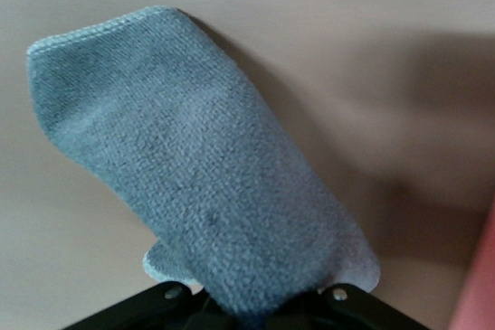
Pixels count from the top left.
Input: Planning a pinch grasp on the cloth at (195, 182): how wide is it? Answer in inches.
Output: 2.4 inches
